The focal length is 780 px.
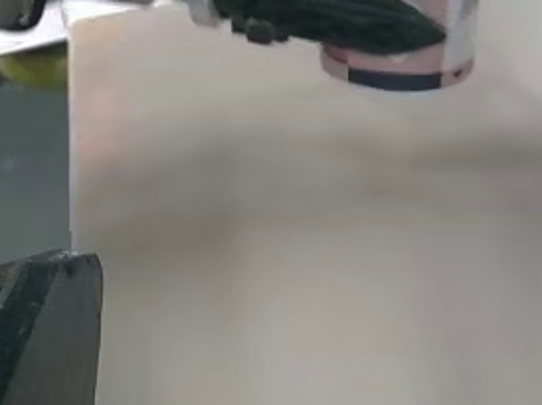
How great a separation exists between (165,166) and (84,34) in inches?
8.17

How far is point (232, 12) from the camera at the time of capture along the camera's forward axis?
355 millimetres

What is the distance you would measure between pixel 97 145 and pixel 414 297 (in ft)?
0.680

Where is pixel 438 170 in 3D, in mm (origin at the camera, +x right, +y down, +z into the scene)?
(81, -15, 374)

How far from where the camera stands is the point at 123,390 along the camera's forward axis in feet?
0.907

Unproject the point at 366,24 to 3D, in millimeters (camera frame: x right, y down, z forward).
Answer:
(43, -79, 345)

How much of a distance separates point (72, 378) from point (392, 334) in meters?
0.216

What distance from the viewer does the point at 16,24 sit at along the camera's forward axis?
369 millimetres

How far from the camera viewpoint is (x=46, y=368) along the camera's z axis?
7.7 cm

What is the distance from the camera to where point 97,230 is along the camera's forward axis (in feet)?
1.182

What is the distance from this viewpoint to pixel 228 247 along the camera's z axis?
341 mm

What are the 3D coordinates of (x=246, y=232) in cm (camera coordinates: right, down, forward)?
(-1.1, 1.3, 34.9)

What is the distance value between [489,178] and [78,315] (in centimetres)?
30.4

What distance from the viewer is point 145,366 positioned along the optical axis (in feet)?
0.935

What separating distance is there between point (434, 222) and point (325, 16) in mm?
104

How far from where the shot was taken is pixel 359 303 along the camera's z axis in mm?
305

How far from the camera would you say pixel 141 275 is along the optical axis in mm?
330
